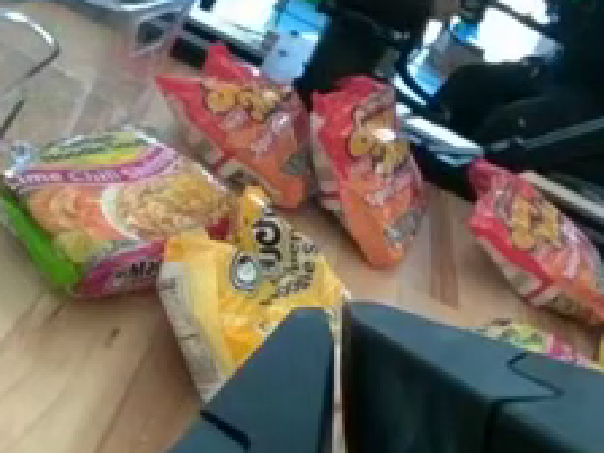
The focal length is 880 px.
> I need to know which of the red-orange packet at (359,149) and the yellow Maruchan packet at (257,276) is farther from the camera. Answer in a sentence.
It's the red-orange packet.
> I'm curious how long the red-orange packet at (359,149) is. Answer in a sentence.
That's around 0.122m.
